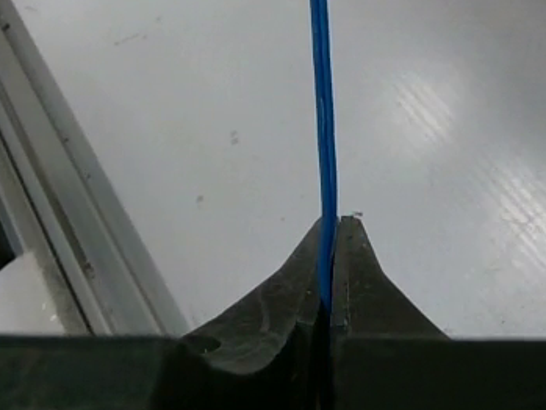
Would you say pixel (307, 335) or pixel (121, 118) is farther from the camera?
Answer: Pixel (121, 118).
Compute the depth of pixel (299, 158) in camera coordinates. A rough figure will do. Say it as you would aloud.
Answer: Thirty-four centimetres.
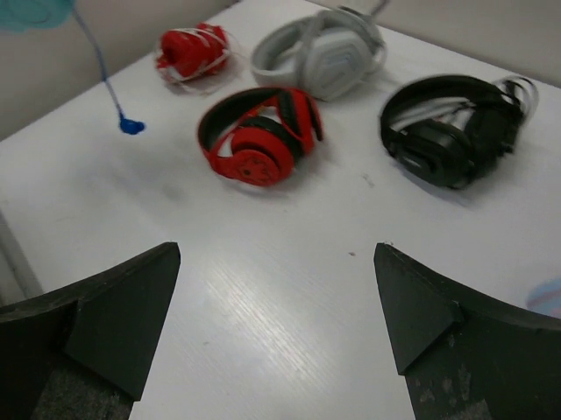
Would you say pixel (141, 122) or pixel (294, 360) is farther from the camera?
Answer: Pixel (141, 122).
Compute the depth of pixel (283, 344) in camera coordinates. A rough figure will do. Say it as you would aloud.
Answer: Thirty-five centimetres.
